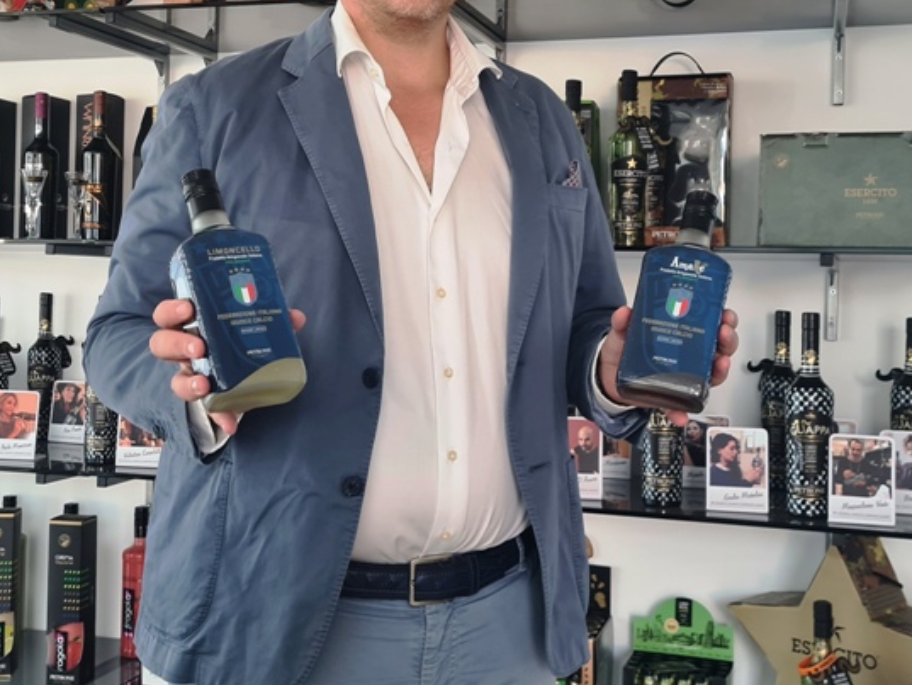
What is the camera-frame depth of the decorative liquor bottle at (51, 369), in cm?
260.1
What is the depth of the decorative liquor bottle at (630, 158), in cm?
212.1
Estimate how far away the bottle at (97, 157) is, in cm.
243.8
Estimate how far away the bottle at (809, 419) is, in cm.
201.1
